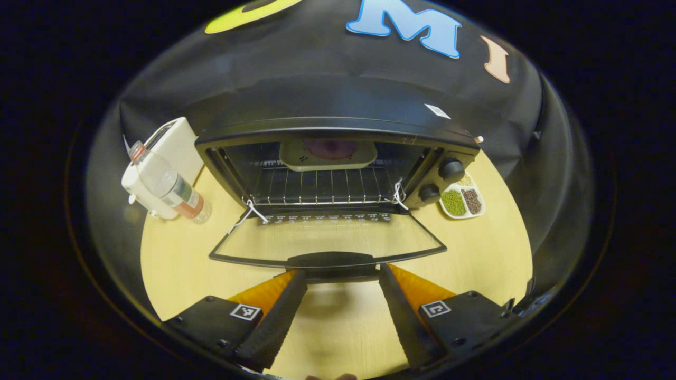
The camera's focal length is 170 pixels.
Between the spot at pixel (x=395, y=293) and the spot at pixel (x=382, y=203), the object deeper in the scene is the spot at pixel (x=382, y=203).
In camera coordinates, the spot at pixel (x=390, y=245) has a depth of 24.6 centimeters.
Judging by eye, the spot at pixel (x=266, y=218) is 24.6 centimeters from the camera.
